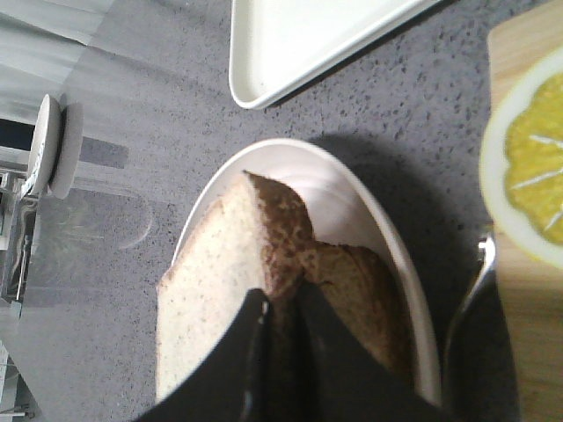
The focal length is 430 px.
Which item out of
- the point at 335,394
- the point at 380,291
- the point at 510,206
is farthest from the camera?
the point at 380,291

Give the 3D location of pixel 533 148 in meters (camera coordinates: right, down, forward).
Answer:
(0.067, -0.014, 0.116)

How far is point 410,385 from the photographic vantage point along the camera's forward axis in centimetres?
13.3

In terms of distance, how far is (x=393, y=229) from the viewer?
0.453ft

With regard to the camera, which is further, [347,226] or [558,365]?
[347,226]

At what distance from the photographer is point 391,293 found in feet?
0.481

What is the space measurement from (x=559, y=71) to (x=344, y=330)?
0.089 meters

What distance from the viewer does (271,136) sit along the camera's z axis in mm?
251

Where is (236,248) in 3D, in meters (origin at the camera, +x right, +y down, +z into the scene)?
(-0.014, 0.015, 0.140)

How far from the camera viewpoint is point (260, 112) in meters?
0.265

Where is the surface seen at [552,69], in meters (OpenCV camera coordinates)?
(0.073, -0.035, 0.116)

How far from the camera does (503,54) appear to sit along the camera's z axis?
0.131 meters

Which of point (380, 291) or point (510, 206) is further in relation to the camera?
point (380, 291)

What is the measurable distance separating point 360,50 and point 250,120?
9.2 cm

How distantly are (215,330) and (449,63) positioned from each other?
129 mm

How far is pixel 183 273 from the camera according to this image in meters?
0.194

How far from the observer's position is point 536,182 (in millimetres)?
114

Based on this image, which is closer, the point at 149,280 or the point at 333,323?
the point at 333,323

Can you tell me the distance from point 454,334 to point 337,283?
4.1cm

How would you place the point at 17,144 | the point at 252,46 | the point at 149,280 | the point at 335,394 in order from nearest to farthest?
the point at 335,394
the point at 252,46
the point at 149,280
the point at 17,144

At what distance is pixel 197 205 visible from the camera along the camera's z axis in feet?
0.839

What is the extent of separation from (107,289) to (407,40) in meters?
0.386

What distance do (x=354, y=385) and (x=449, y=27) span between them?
14.5 cm
